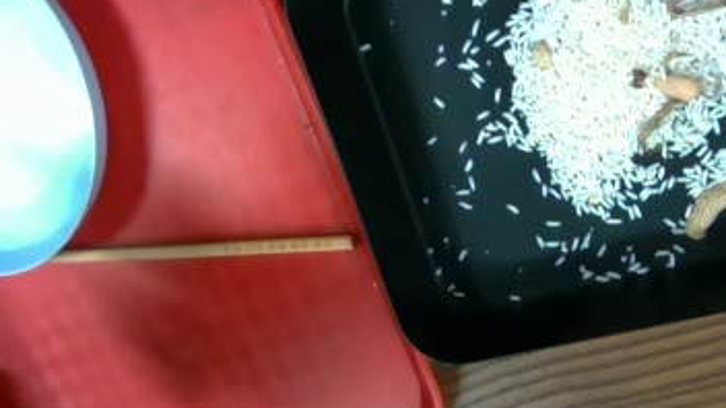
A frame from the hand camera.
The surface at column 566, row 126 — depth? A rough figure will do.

29 centimeters

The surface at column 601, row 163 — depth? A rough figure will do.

28 centimeters

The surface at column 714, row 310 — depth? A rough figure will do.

25 centimeters

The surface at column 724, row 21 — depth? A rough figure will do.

25 centimeters

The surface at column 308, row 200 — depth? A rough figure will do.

34 centimeters

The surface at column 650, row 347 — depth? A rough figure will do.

30 centimeters

